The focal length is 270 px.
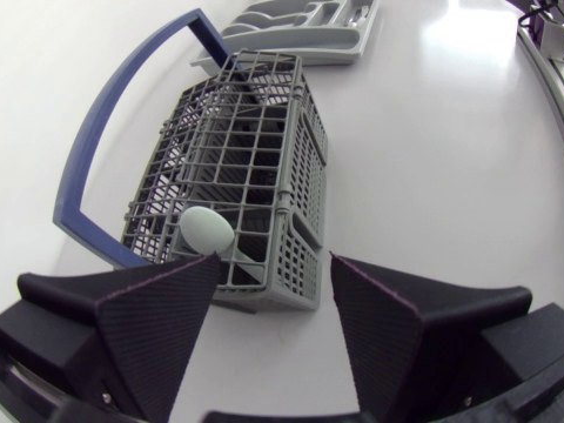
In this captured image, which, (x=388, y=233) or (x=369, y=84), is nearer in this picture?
(x=388, y=233)

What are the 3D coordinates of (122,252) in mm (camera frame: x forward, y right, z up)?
(122, -84, -23)

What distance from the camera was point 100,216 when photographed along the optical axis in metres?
0.452

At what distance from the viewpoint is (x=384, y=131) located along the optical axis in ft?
0.968

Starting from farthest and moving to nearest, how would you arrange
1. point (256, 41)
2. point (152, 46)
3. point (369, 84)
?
point (256, 41) > point (369, 84) > point (152, 46)

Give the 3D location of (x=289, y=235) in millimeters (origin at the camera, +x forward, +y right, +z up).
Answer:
(178, 5, -16)

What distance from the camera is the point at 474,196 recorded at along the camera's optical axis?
0.722 ft

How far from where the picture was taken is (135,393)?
45 millimetres

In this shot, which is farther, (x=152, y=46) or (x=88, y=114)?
(x=152, y=46)

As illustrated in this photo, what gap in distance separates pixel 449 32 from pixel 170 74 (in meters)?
0.701

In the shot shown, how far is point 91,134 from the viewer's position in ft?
0.346

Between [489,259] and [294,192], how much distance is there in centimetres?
19.3

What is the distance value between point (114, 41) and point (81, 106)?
0.199 metres

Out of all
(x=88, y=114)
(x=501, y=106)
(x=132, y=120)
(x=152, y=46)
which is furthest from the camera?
(x=132, y=120)

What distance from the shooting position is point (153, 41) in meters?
0.136

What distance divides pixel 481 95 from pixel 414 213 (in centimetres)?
21.0

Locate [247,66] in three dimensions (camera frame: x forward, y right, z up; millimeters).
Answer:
(227, -34, 139)

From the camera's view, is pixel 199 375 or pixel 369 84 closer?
pixel 199 375

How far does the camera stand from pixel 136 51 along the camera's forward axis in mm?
130

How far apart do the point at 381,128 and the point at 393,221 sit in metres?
0.123

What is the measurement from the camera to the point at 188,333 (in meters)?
0.076

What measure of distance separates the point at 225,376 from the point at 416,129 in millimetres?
350

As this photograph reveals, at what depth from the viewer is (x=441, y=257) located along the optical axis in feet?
0.696
